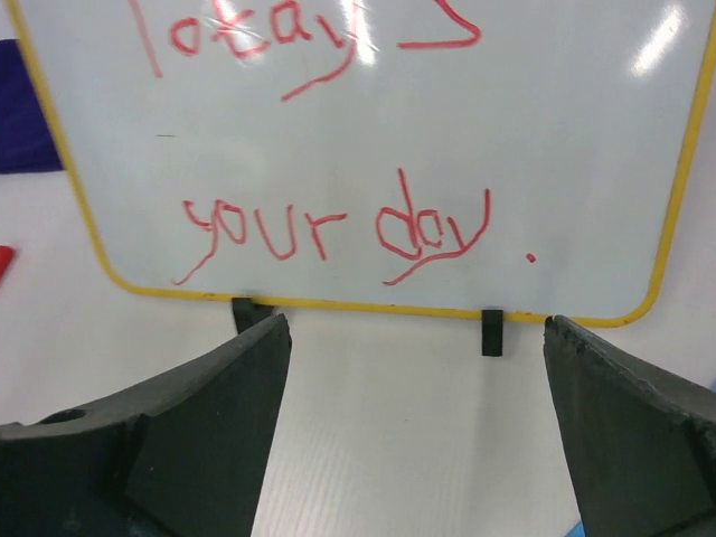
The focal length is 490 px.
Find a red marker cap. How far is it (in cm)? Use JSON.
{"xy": [2, 254], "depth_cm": 37.1}
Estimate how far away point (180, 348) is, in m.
0.332
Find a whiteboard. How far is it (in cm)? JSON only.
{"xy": [397, 156], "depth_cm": 24.5}
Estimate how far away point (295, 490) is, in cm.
28.6
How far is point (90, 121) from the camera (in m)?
0.276
